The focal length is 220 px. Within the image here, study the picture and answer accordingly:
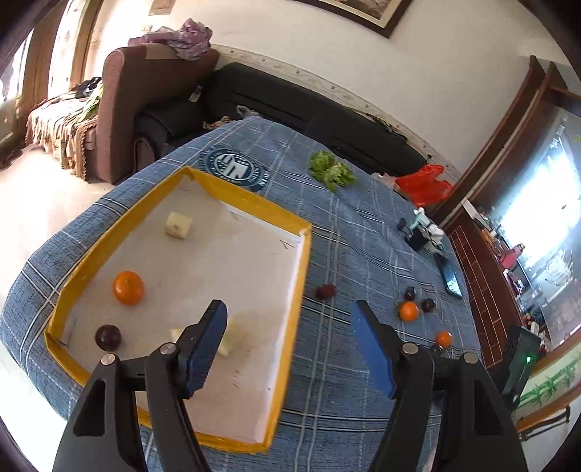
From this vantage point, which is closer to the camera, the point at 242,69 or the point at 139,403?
the point at 139,403

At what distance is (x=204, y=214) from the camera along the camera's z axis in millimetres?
316

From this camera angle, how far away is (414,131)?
1.438 m

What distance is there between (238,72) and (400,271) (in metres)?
1.623

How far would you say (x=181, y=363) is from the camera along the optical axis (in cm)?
6.6

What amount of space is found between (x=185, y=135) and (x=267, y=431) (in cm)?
137.6

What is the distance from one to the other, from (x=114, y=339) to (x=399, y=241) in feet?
1.874

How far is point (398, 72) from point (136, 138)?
6.145 feet

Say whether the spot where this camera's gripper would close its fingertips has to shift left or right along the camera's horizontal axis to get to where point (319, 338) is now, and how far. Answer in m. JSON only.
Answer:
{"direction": "right", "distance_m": 0.038}

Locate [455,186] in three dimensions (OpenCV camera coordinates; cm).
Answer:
(133.9, -46.5, 140.0)

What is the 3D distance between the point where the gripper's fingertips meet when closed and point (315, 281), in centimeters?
20.3

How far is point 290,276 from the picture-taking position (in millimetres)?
312

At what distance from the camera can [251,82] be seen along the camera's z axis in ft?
4.121

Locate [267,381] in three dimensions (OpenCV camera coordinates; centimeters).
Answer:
(-2.3, 14.3, 20.1)

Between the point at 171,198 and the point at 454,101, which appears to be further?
the point at 454,101

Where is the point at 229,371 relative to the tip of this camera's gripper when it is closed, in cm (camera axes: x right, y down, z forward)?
(-6.0, 9.3, 6.2)

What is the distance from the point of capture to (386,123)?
1441 millimetres

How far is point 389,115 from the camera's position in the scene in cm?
141.2

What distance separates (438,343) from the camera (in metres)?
0.343

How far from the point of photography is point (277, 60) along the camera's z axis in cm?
127.7

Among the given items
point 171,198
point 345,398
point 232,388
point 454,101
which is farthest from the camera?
point 454,101

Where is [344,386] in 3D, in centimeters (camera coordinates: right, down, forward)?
(6.8, 17.6, 23.1)

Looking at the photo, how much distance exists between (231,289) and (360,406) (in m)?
0.222

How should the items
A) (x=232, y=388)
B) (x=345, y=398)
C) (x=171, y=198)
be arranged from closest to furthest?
1. (x=232, y=388)
2. (x=345, y=398)
3. (x=171, y=198)

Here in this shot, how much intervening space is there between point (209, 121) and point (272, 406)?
1589mm

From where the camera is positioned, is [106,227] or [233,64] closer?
[106,227]

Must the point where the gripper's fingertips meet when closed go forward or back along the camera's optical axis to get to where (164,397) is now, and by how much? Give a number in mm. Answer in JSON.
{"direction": "back", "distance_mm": 82}
